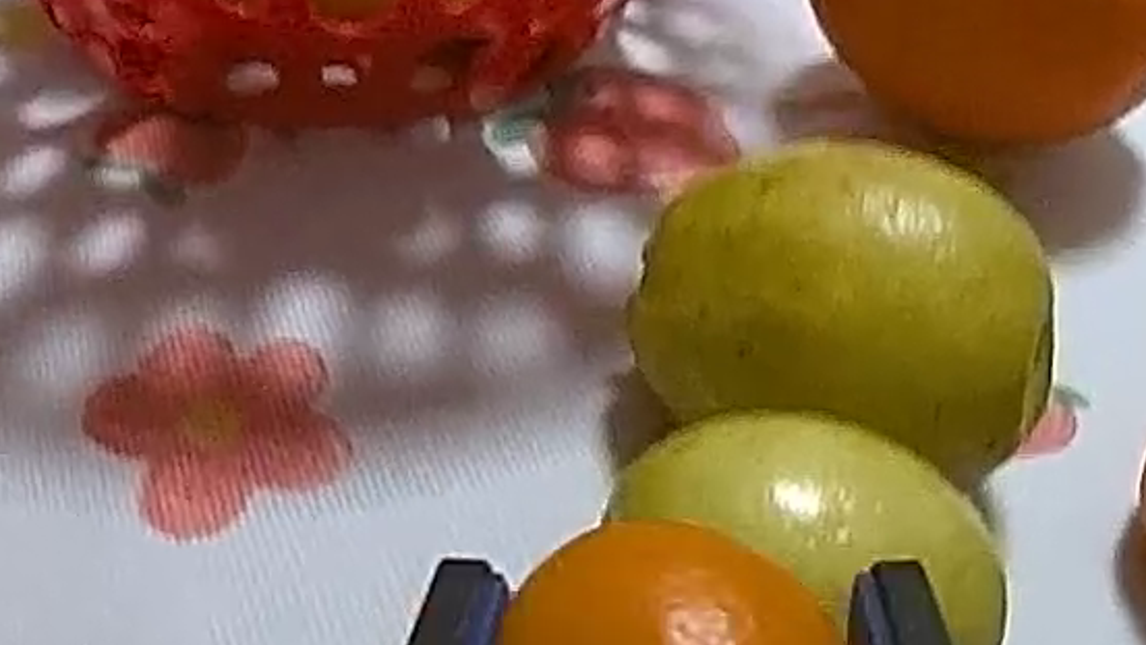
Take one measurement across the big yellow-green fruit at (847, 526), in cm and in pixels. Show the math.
True size ≈ 5.0 cm
Endpoints: (665, 437), (1006, 605)
Apparent size = √((1006 − 665)² + (605 − 437)²) = 380 px
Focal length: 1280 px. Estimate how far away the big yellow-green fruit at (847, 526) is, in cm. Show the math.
Distance from the camera = focal length × true size ÷ apparent size = 1280 × 5.0 ÷ 380 = 16.8 cm
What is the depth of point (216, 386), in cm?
20.8
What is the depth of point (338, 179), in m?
0.25
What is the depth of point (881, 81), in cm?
27.7
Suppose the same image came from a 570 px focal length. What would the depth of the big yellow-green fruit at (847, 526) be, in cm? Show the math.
Distance from the camera = focal length × true size ÷ apparent size = 570 × 5.0 ÷ 380 = 7.5 cm
